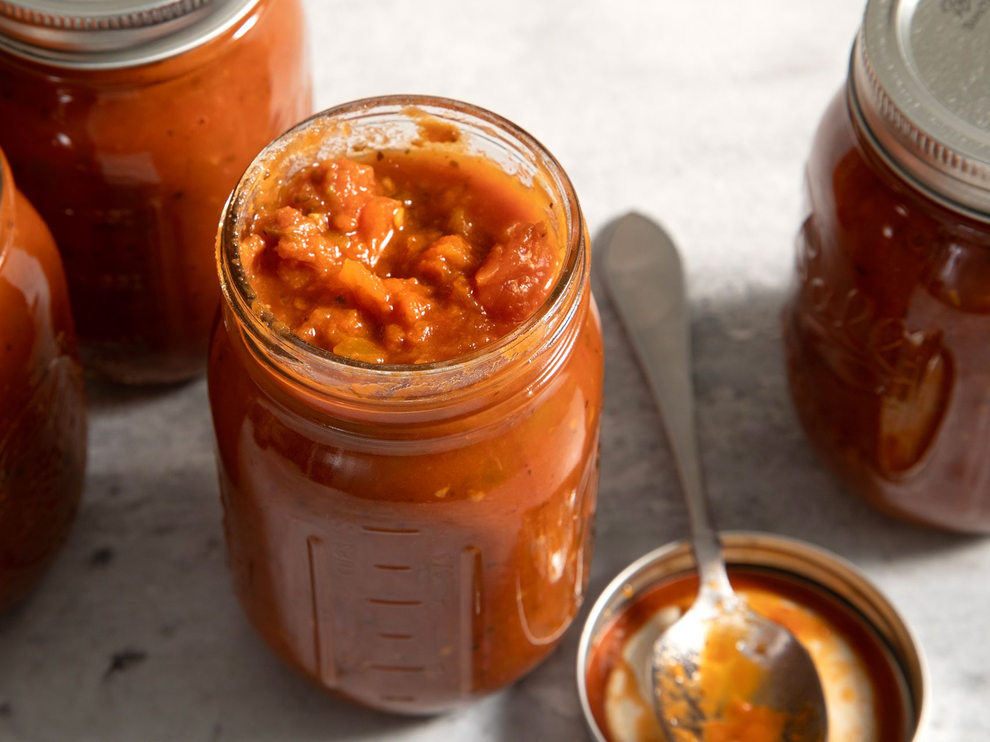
Camera distance of the jar rim located at (398, 371)? (in centimeters) Number only.
41.3
Find the depth of the glass mason jar located at (410, 460). (in centimeters) Number only.
43.7
Find the distance between pixel (702, 312) and the jar rim located at (398, 371). (in centimeters) Number only.
20.6
Estimate the true distance between the glass mason jar located at (410, 460) and pixel (829, 509). (in centimeters) Number only.
16.9
Please report the distance between the lens and pixel (702, 312). (in centimeters) Number only.
59.8
